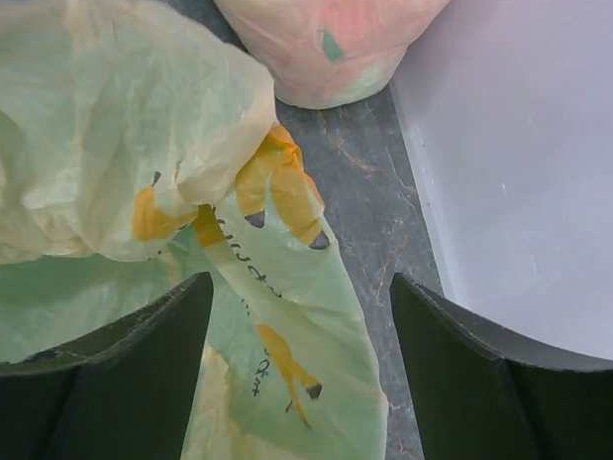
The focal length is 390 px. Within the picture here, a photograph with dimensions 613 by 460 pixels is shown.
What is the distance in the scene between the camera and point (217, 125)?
134mm

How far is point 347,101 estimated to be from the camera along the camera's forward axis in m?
0.440

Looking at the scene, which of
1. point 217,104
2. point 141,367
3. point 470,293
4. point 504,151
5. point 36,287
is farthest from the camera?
point 470,293

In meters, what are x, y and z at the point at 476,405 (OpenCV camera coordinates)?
(0.035, 0.036, 0.079)

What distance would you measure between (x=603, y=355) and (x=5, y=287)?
0.478 m

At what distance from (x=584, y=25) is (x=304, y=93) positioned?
0.257 m

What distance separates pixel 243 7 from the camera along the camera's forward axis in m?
0.352

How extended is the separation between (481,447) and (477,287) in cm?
43.9

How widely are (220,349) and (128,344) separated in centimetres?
16.7

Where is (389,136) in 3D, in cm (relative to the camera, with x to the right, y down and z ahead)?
(11.0, -12.4, 51.1)

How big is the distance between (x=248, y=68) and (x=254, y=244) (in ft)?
0.213

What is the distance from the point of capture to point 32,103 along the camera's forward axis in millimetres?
129

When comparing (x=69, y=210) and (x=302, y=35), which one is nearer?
(x=69, y=210)

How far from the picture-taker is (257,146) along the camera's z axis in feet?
0.469

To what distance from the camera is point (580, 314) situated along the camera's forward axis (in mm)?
372

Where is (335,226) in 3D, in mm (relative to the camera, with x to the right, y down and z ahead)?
(33, -4, 452)

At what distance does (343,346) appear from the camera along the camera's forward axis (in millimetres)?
151

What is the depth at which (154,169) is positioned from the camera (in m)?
0.140

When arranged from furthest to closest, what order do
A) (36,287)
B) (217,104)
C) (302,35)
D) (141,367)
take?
(302,35) > (36,287) > (217,104) > (141,367)

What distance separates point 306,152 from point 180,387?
37.4cm

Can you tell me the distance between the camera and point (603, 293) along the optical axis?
35.1cm

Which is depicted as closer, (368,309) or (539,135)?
(539,135)
